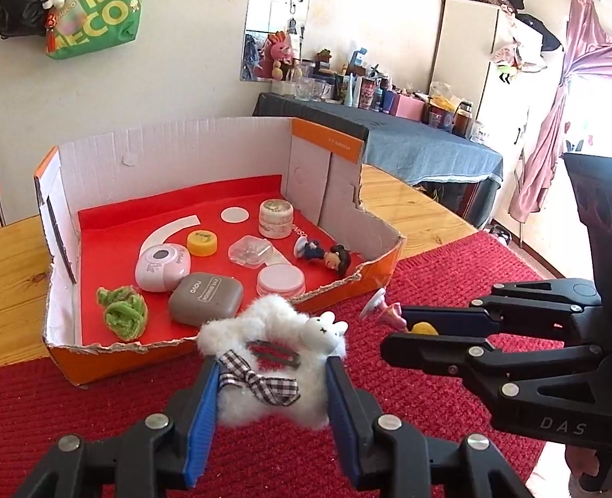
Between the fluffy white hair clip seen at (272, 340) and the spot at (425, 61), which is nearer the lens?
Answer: The fluffy white hair clip seen at (272, 340).
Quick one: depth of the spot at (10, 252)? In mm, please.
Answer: 243mm.
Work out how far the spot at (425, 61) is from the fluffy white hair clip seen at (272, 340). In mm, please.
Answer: 2177mm.
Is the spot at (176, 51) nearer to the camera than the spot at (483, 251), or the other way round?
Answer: The spot at (483, 251).
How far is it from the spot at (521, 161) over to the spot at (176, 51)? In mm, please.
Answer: 2734mm.
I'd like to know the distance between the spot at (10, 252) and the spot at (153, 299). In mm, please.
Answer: 242mm.
